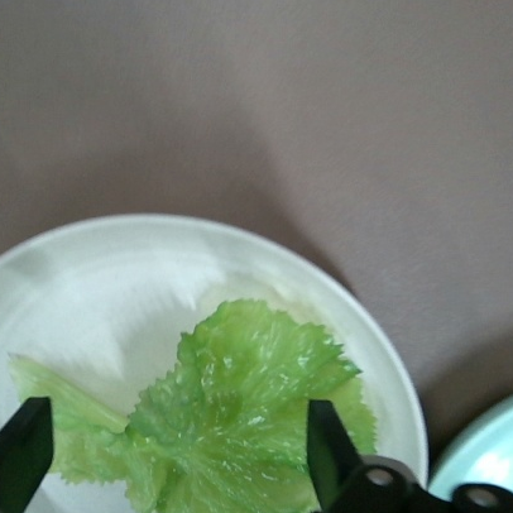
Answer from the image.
Input: Follow the gripper's pointing line: does it get within 0.74 inches of the lettuce at (207, 452)?
Output: No.
